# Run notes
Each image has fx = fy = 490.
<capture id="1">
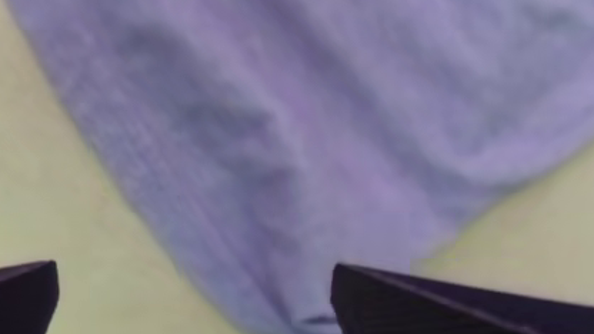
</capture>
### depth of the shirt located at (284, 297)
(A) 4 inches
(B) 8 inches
(B) 8 inches

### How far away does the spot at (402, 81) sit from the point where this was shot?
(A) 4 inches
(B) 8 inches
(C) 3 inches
(B) 8 inches

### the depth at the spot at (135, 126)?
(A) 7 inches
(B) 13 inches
(A) 7 inches

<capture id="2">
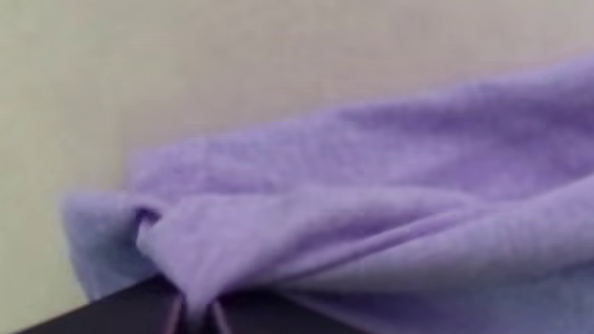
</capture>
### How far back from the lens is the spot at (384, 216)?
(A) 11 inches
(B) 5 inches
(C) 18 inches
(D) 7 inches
(B) 5 inches

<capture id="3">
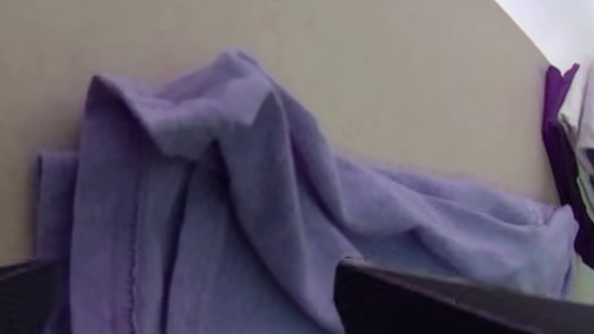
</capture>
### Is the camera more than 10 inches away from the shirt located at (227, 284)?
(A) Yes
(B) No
(B) No

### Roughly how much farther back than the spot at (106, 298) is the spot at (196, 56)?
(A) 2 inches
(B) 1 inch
(A) 2 inches

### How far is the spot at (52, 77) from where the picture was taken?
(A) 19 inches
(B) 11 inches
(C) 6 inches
(C) 6 inches

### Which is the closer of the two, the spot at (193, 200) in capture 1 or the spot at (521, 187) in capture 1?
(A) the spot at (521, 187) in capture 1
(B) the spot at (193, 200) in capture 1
(B) the spot at (193, 200) in capture 1

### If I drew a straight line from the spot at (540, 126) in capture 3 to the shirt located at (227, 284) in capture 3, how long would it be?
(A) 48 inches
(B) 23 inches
(B) 23 inches

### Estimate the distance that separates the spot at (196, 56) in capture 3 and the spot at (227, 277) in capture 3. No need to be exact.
4 inches

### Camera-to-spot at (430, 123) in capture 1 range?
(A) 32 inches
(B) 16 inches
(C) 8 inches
(C) 8 inches

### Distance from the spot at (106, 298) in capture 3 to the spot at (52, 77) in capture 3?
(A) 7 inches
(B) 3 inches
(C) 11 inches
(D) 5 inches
(B) 3 inches

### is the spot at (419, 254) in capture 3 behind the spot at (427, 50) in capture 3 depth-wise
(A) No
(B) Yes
(A) No

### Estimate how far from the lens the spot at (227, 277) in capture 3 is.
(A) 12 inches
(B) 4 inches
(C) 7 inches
(C) 7 inches

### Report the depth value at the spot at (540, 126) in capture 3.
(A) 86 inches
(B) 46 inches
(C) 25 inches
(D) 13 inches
(C) 25 inches

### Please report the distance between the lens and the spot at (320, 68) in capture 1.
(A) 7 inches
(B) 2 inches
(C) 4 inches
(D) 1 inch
(A) 7 inches

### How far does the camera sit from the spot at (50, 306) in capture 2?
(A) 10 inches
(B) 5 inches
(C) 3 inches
(B) 5 inches

